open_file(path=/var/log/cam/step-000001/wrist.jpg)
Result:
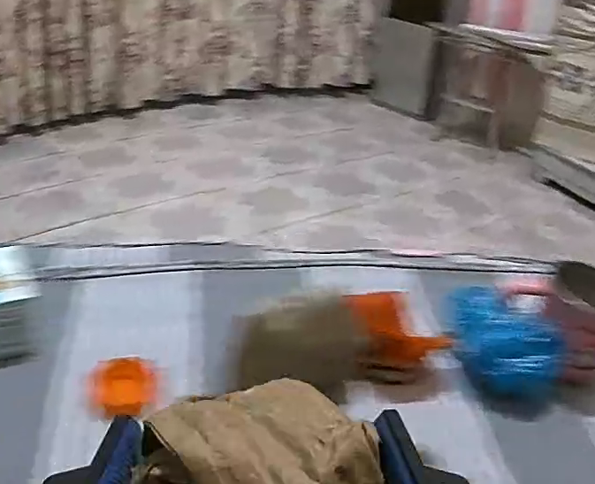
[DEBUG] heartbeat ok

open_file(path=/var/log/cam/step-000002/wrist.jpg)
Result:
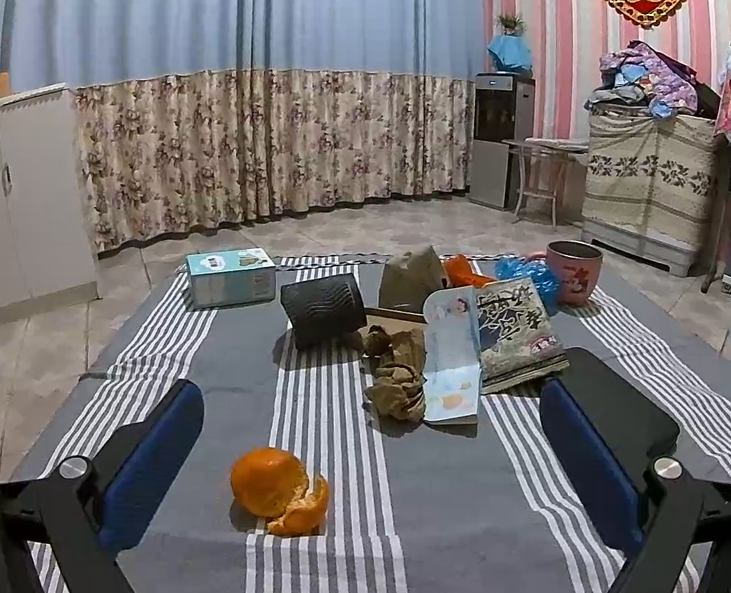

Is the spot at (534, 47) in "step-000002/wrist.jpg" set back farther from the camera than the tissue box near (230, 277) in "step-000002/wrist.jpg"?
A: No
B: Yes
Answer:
B
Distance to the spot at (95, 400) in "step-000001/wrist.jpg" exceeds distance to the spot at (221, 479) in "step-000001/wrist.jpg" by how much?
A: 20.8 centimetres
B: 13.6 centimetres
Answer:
A
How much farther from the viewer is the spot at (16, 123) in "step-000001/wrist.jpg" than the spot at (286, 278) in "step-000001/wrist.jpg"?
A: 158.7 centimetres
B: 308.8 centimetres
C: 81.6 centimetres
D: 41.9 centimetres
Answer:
A
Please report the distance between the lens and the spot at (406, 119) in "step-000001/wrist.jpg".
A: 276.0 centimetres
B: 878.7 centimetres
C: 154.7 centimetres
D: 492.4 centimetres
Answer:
A
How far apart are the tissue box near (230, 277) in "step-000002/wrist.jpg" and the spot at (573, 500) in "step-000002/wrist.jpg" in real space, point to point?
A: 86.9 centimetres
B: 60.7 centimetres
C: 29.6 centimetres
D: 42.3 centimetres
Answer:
D
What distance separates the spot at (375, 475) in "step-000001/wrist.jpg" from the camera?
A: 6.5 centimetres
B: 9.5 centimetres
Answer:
B
